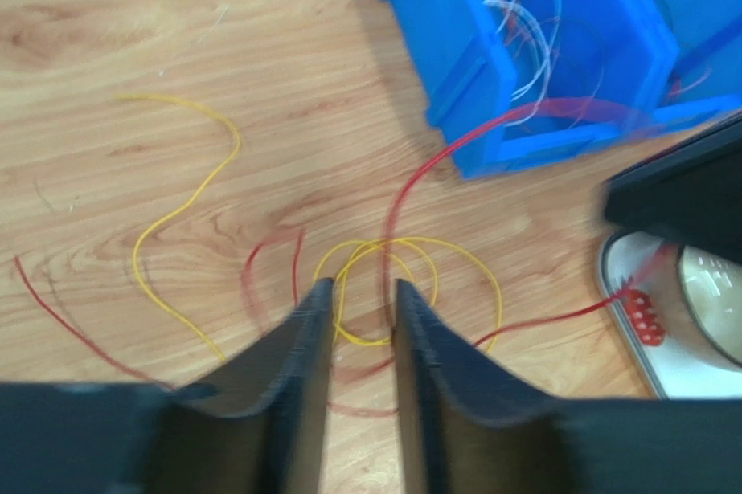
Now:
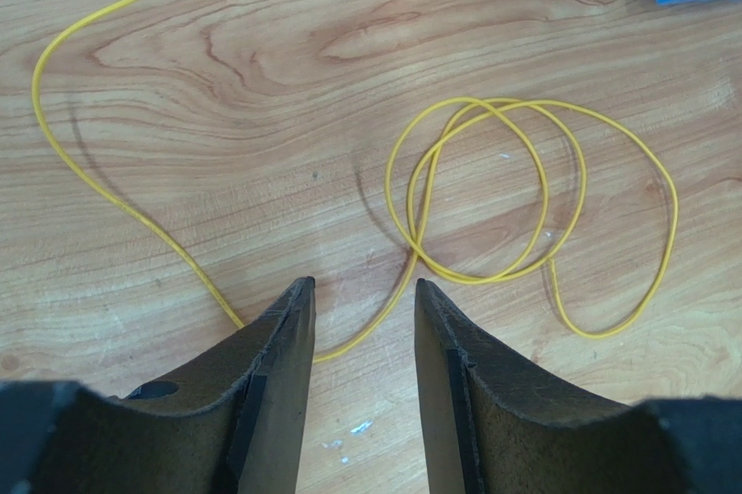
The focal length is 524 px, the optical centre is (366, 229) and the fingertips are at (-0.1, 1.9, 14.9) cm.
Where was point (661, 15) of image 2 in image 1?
[477, 182]
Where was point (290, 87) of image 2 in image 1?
[260, 243]
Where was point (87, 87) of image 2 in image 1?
[152, 252]
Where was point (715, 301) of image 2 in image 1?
[536, 349]
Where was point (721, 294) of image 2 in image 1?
[540, 345]
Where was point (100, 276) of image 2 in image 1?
[159, 352]
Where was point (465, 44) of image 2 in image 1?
[358, 211]
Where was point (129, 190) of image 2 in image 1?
[175, 304]
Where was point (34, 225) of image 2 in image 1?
[125, 326]
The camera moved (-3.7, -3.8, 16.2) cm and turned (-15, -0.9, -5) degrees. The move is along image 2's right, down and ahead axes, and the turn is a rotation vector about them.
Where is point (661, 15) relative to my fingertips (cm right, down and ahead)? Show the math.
Match in image 1: (477, 182)
Lens distortion: small
Without the rotation = (477, 182) rotated by (15, 0.9, 5) degrees = (503, 48)
Parallax in x = 503 - 661 = -158 px
Pixels from centre = 503 - 366 = 137 px
Depth = (focal length * move right - pixels from centre * move ahead) / parallax = (524 * (-3.7) - 137 * 16.2) / (-158) = (-1938.8 - 2219.4) / (-158) = -4158.2 / (-158) = 26.3 cm
Right of the camera ~ 15.0 cm
Down from the camera ~ -10.9 cm
From the fingertips = (right, down, depth) - fingertips = (15.0, -10.9, 26.3) - (-0.1, 1.9, 14.9) = (15.1, -12.8, 11.4) cm
Between the fingers? no
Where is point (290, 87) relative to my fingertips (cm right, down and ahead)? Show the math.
Match in image 1: (260, 243)
Lens distortion: small
Without the rotation = (260, 243) rotated by (15, 0.9, 5) degrees = (271, 94)
Parallax in x = 271 - 290 = -19 px
Pixels from centre = 271 - 366 = -95 px
Depth = (focal length * move right - pixels from centre * move ahead) / parallax = (524 * (-3.7) - (-95) * 16.2) / (-19) = (-1938.8 - (-1539)) / (-19) = -399.8 / (-19) = 21.0 cm
Right of the camera = (x - centre x) * depth / focal length = (290 - 366) * 21.0 / 524 = -3.0 cm
Down from the camera = (y - centre y) * depth / focal length = (87 - 229) * 21.0 / 524 = -5.7 cm
From the fingertips = (right, down, depth) - fingertips = (-3.0, -5.7, 21.0) - (-0.1, 1.9, 14.9) = (-2.9, -7.6, 6.1) cm
Between the fingers? no
